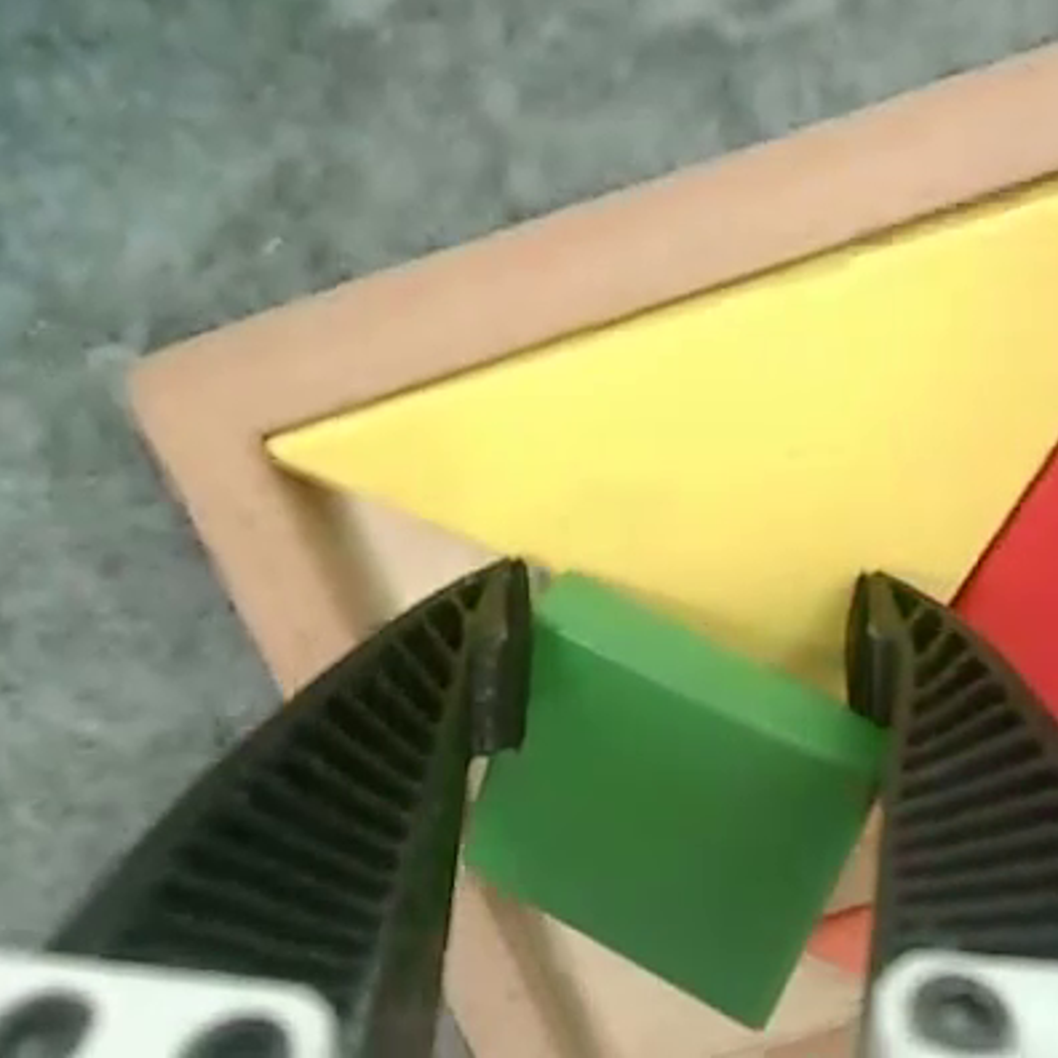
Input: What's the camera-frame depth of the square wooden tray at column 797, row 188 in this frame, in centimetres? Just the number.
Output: 11.3
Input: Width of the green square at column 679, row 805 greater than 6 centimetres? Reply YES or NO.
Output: NO
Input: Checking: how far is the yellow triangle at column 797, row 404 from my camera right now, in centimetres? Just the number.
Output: 11.8
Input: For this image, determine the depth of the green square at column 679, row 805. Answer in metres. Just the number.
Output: 0.115
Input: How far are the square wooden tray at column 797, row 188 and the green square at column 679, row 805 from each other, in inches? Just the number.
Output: 2.3
